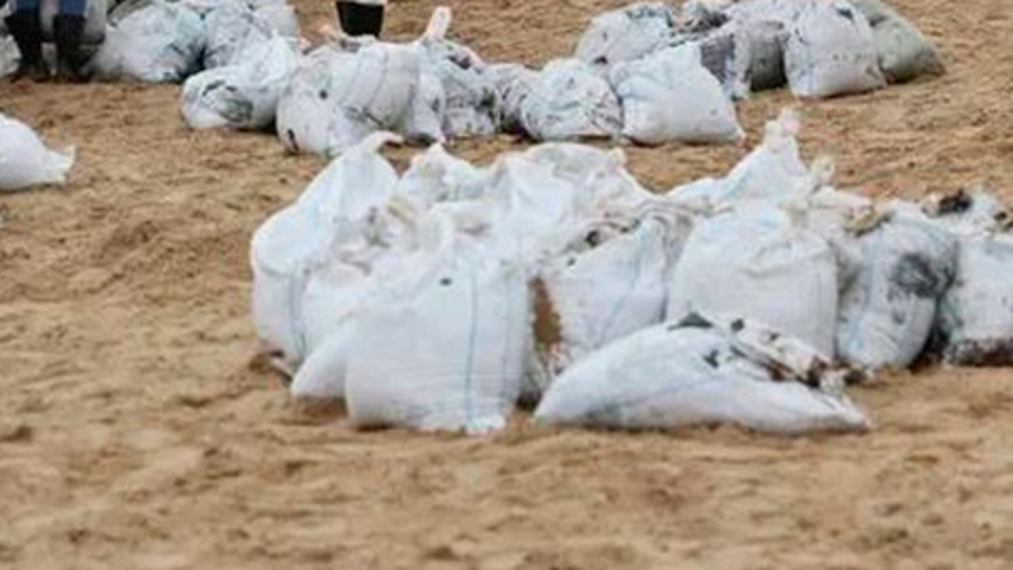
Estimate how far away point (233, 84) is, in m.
9.625
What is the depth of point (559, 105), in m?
9.281
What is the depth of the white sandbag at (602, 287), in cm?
614.5
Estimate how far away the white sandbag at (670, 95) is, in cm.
925.0
